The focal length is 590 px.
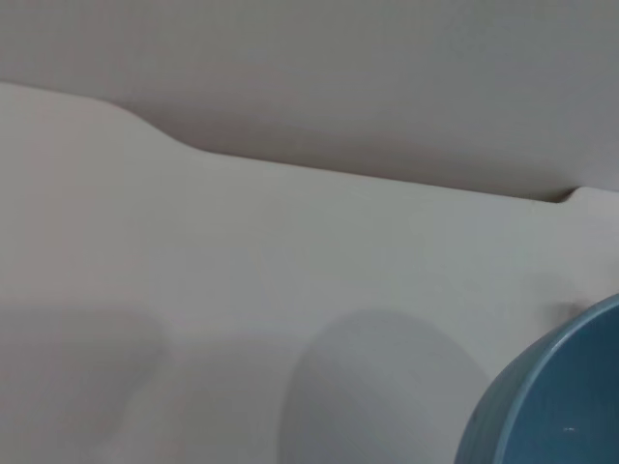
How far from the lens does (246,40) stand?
0.957 feet

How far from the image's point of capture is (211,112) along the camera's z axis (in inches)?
12.95

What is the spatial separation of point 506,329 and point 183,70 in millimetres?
243

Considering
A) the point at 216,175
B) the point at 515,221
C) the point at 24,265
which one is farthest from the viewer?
the point at 515,221

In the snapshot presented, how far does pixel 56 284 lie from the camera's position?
0.24 meters

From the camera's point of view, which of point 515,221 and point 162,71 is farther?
point 515,221

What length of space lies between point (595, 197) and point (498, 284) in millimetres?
195

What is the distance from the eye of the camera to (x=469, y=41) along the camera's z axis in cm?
32.6

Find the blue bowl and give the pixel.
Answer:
[556,395]

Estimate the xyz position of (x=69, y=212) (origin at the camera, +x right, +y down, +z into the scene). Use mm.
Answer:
(-104, -10, 265)

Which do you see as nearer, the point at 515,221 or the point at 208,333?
the point at 208,333

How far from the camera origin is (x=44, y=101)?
29.1 cm

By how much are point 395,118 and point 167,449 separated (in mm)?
237

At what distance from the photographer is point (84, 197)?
0.27 meters

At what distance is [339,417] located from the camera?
27.4 centimetres

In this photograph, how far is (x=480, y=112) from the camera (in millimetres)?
386

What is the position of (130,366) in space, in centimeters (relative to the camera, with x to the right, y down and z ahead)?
(-7.0, 5.4, 23.9)

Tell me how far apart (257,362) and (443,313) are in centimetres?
12.9
